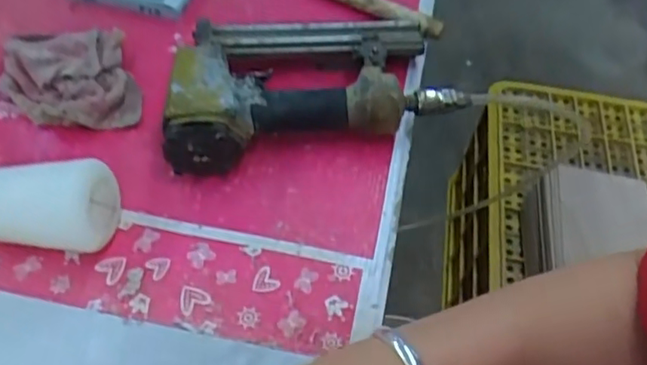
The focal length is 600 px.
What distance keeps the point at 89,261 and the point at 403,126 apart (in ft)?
0.916

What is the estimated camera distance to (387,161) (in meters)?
0.515

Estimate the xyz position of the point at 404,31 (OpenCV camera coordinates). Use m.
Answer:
(0.080, -0.148, 0.590)

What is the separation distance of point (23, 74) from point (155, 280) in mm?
244

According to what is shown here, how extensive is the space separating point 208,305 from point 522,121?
80.5cm

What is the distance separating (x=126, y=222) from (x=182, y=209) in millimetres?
44

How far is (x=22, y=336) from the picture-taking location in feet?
1.283

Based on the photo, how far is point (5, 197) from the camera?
0.419m

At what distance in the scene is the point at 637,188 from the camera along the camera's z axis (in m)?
0.910

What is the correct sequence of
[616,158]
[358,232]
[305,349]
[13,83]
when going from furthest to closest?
[616,158] → [13,83] → [358,232] → [305,349]

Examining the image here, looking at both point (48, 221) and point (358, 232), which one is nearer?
point (48, 221)

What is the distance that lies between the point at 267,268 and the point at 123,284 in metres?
0.104

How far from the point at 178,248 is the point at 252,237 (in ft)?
0.186

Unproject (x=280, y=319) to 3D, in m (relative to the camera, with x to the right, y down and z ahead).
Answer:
(-0.030, 0.097, 0.426)

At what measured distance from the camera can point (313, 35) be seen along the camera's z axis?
55.5 centimetres

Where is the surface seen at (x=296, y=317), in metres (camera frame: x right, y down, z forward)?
(-0.019, 0.095, 0.426)

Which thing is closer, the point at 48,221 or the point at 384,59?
the point at 48,221

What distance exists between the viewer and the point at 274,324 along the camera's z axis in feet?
1.391

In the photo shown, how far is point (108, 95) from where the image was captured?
0.525 meters

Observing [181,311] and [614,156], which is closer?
[181,311]

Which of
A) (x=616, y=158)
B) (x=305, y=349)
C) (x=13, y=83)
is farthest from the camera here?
(x=616, y=158)

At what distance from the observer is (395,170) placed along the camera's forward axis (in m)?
0.511

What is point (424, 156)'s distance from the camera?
4.279ft
